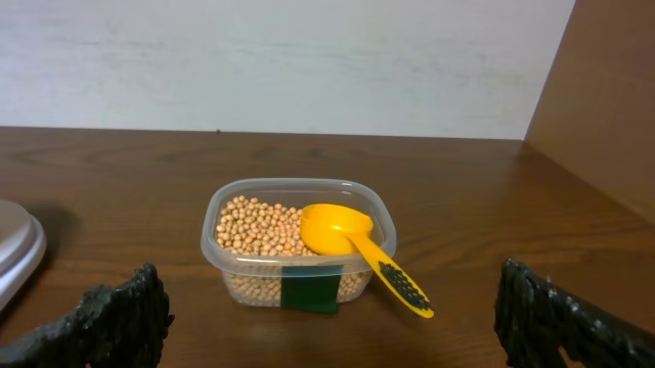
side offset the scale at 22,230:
10.5 inches left
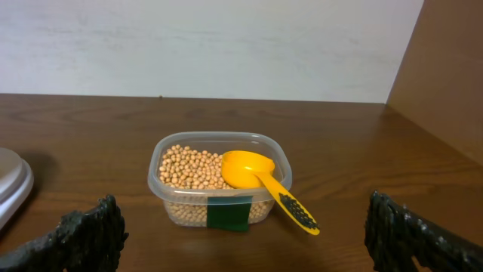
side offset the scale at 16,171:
10.5 inches left
